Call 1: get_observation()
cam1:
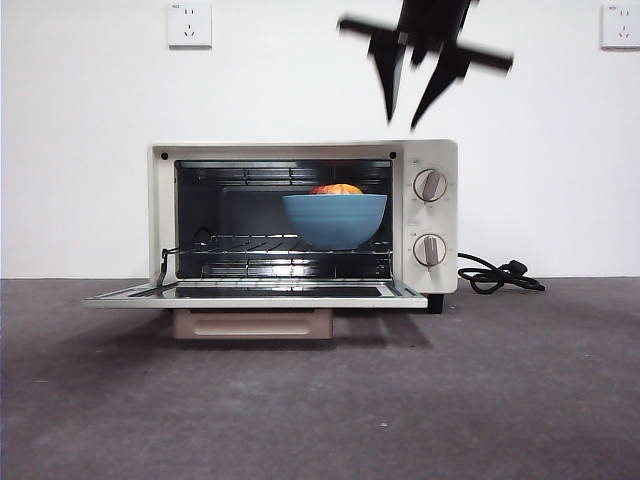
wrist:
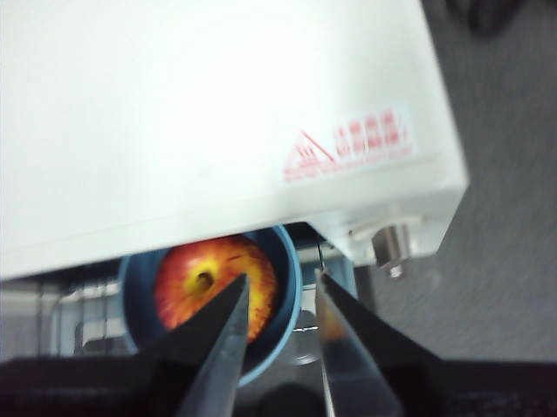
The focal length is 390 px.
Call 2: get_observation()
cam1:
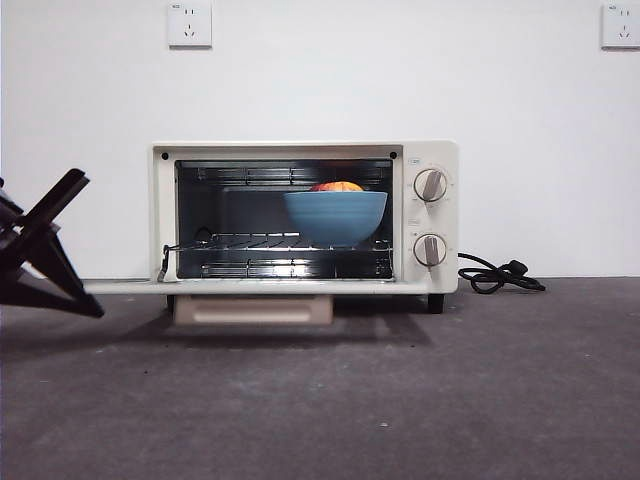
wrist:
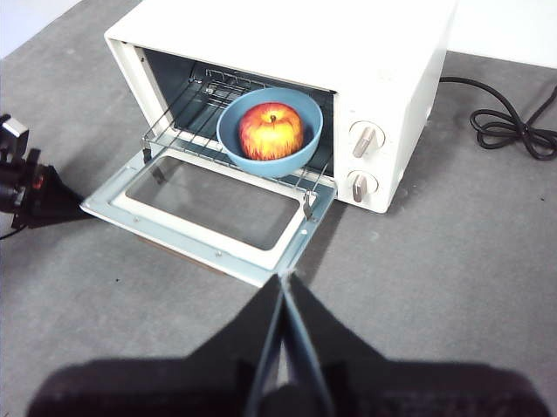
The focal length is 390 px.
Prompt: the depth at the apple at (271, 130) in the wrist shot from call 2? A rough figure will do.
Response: 42 cm

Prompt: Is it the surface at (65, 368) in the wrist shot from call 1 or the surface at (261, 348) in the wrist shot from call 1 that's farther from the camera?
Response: the surface at (261, 348) in the wrist shot from call 1

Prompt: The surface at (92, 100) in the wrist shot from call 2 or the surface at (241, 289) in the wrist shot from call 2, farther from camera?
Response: the surface at (92, 100) in the wrist shot from call 2

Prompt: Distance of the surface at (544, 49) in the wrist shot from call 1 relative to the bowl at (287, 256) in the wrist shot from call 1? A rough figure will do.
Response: 31 cm

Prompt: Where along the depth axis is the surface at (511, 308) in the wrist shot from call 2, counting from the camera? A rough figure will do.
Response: 43 cm

